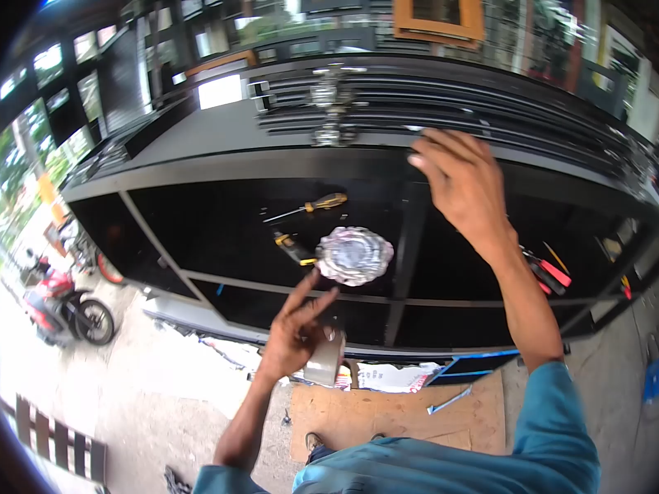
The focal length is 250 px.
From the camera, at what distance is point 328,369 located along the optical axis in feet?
1.081

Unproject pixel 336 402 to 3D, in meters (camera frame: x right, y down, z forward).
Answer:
(0.018, 0.870, 1.227)

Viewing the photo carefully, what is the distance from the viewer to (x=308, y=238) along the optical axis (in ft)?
2.027

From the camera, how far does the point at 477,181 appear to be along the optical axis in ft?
0.650

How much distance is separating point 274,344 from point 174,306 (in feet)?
2.874

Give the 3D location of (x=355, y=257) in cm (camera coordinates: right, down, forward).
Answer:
(5.7, 2.3, 55.9)

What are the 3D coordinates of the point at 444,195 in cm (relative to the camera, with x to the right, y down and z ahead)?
(11.3, -5.2, 22.9)

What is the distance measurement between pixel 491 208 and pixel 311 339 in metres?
0.276

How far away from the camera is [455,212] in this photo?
222mm

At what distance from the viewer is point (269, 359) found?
298mm

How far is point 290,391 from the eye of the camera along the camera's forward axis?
1284 mm

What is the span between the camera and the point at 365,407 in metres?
1.194

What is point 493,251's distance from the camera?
0.218 m

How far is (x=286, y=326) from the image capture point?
1.002 feet

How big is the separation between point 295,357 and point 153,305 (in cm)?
114.3
